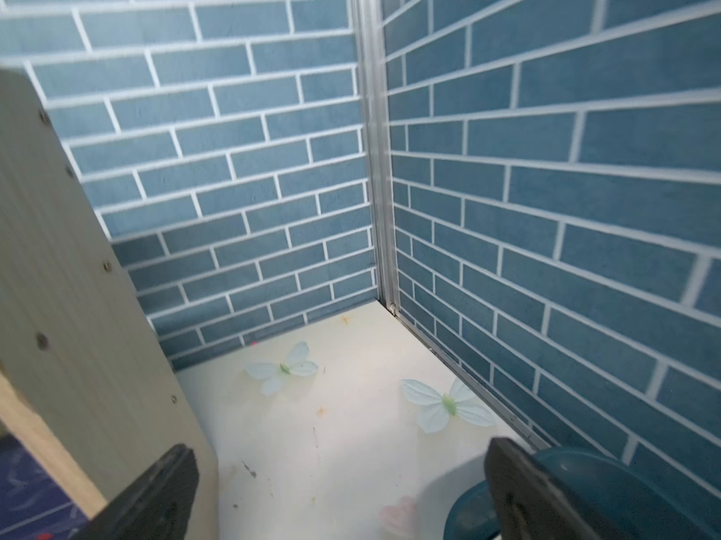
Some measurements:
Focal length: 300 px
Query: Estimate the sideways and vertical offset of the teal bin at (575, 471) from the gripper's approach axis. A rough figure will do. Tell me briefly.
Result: Move 204 mm right and 162 mm down.
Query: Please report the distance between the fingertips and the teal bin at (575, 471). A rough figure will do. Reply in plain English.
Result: Distance from the fingertips to the teal bin at (575, 471): 279 mm.
